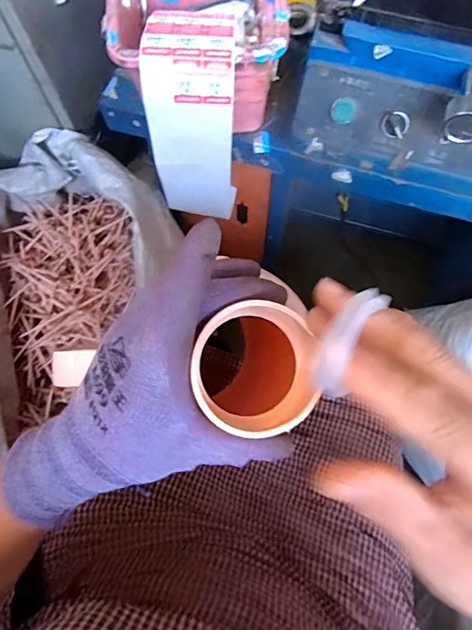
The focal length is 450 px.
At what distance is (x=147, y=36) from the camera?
16.03 inches

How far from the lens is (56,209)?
827 millimetres

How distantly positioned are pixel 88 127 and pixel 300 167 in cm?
41.8

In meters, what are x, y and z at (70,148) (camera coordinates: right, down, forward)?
(-0.258, -0.260, 0.689)

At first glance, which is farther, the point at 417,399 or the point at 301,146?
the point at 301,146

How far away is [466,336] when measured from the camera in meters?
0.634

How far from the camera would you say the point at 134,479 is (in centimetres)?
25.1

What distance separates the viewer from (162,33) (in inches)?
16.56

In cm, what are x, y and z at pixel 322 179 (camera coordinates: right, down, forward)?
(18.2, -28.7, 92.4)

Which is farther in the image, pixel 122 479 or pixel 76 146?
pixel 76 146

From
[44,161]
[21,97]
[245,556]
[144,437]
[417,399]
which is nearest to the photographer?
[417,399]

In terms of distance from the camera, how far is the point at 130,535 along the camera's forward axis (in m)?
0.459

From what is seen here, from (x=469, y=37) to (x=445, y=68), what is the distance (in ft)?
0.108

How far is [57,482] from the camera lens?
0.249 m

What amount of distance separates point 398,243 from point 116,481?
2.850 ft

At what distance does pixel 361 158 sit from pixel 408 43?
12.7 cm

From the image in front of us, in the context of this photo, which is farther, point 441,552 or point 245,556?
point 245,556

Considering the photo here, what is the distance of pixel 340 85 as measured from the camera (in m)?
0.462

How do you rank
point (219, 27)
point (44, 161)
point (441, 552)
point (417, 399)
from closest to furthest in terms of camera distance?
point (417, 399) → point (441, 552) → point (219, 27) → point (44, 161)

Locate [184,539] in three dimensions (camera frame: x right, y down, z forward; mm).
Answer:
(-51, 221, 472)

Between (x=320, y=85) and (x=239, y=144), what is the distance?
125 millimetres

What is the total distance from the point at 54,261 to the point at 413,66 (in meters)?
0.645

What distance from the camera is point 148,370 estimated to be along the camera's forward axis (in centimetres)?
22.9
